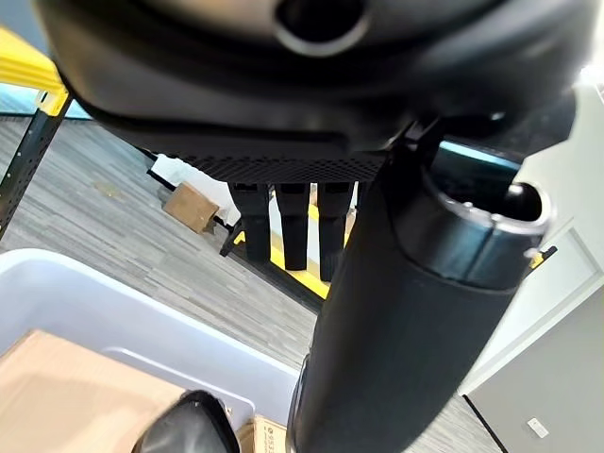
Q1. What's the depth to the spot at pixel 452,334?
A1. about 0.079m

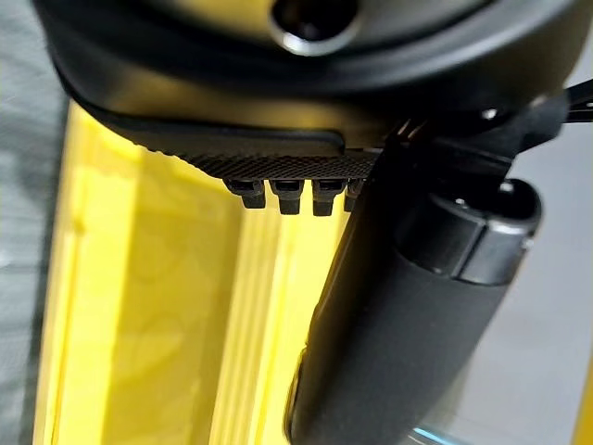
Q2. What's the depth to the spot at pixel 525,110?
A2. about 0.051m

